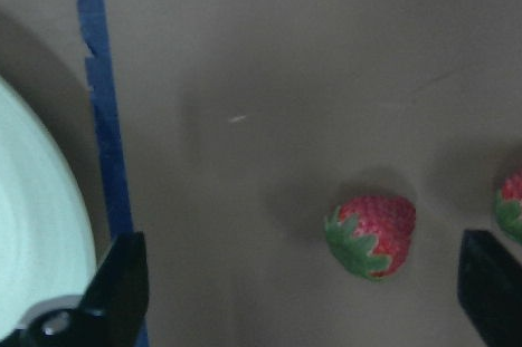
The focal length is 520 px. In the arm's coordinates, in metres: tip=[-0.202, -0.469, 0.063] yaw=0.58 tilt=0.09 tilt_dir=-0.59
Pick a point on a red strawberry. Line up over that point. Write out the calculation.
Red strawberry: at (368, 230)
Spot straight below the gripper: (290, 181)
Offset right in the picture ≈ 0.027 m
Offset up in the picture ≈ -0.010 m
Picture right, in the arm's axes = (cos(yaw), sin(yaw)) = (cos(0.58), sin(0.58)) = (0.836, 0.548)
Picture up, in the arm's axes = (-sin(yaw), cos(yaw)) = (-0.548, 0.836)
Move = offset right × picture right + offset up × picture up = 0.027 × (0.836, 0.548) + (-0.010) × (-0.548, 0.836) = (0.028, 0.006) m
New position = tip + move = (-0.202, -0.469) + (0.028, 0.006) = (-0.174, -0.463) m
Distance to move = √(0.028² + 0.006²) = 0.029 m
Lined up before moving (within 0.02 m)? 0.029 ≥ 0.02, so no
